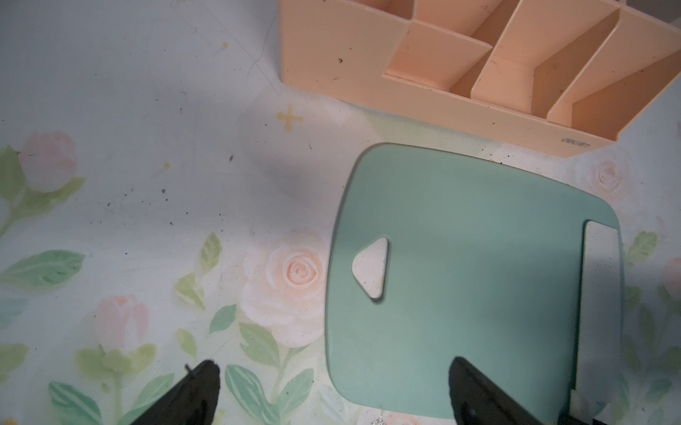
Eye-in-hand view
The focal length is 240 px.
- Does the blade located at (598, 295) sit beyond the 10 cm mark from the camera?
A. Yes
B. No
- A
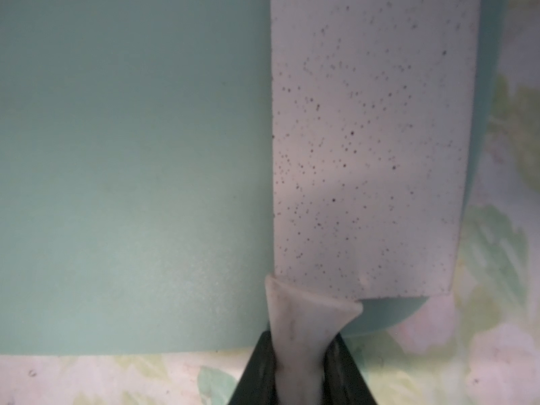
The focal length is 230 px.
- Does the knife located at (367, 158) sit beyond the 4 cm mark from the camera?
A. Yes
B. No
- A
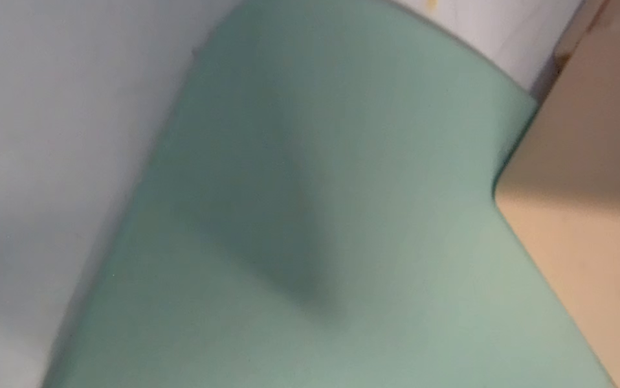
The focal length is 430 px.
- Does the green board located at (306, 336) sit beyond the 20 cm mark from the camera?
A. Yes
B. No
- B
